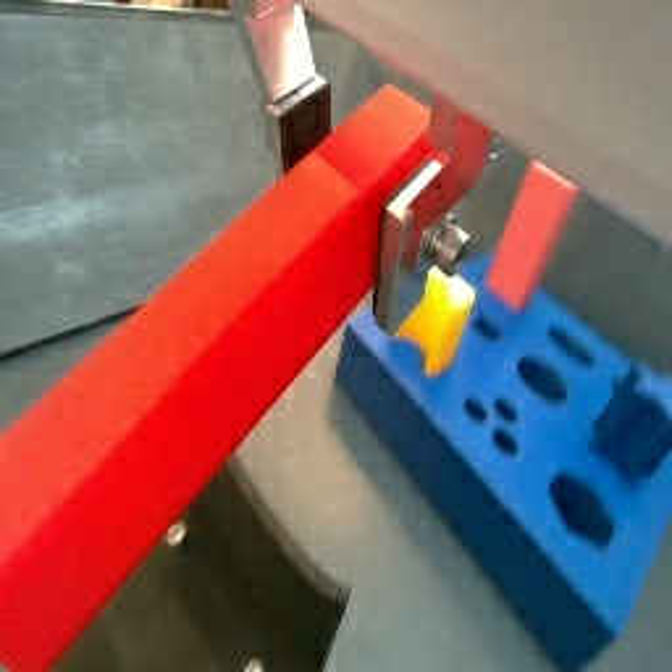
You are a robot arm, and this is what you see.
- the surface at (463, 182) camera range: 11.1 cm.
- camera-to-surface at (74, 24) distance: 36.0 cm.
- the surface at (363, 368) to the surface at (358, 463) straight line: 5.7 cm.
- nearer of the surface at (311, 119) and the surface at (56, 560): The surface at (56, 560).
